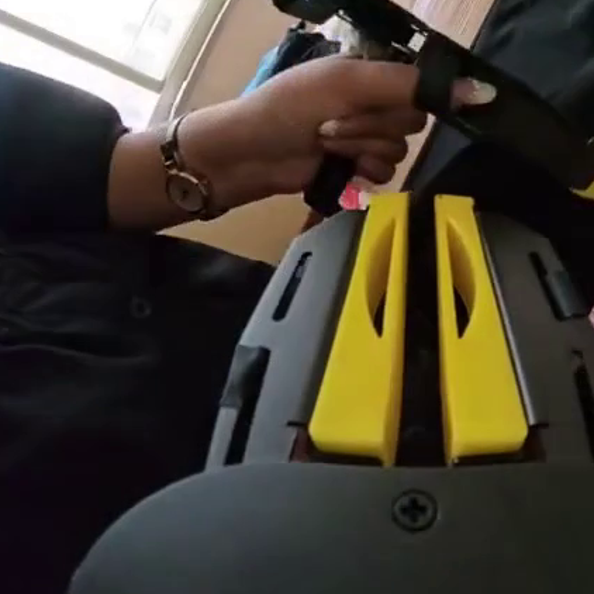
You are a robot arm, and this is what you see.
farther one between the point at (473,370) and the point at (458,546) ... the point at (473,370)
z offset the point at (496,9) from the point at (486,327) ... 38.8 cm
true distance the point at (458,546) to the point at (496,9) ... 70.4 cm
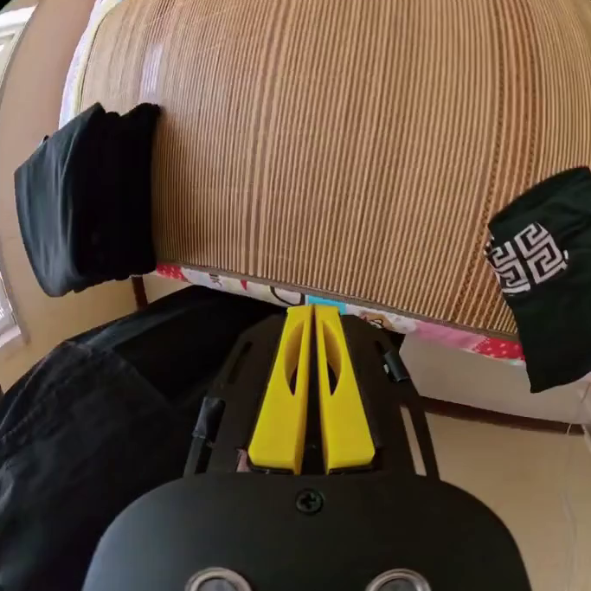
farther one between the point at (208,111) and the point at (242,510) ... the point at (208,111)
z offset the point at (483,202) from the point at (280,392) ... 13.8 cm
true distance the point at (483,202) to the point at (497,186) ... 2.8 cm
